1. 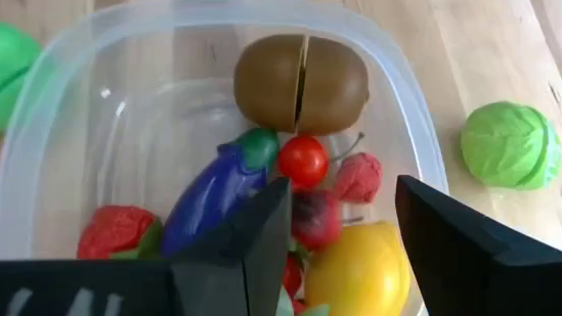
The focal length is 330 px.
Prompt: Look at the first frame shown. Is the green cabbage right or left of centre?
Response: right

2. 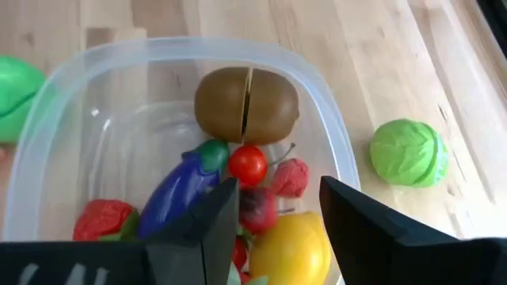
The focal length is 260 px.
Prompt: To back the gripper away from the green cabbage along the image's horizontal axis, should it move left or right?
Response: left

